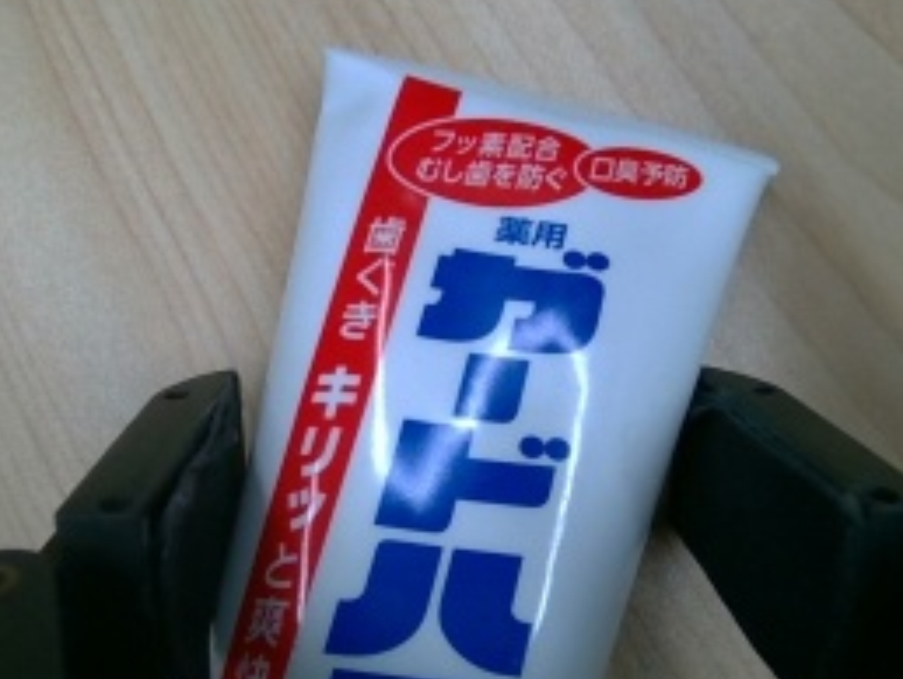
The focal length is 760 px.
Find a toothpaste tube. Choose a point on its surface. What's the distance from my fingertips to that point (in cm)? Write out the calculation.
Where the fingertips would meet: at (457, 425), depth: about 11.2 cm
Toothpaste tube: at (526, 222), depth: about 9.5 cm
Forward = object depth - fingertip depth = 9.5 - 11.2 = -1.7 cm
Right of the fingertips: about 0.7 cm
Down from the fingertips: about -2.7 cm
Distance = sqrt(forward^2 + right^2 + down^2) = sqrt((-1.7)^2 + 0.7^2 + (-2.7)^2) = 3.3 cm
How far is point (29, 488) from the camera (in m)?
0.107
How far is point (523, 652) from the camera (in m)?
0.087
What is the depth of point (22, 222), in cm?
11.0
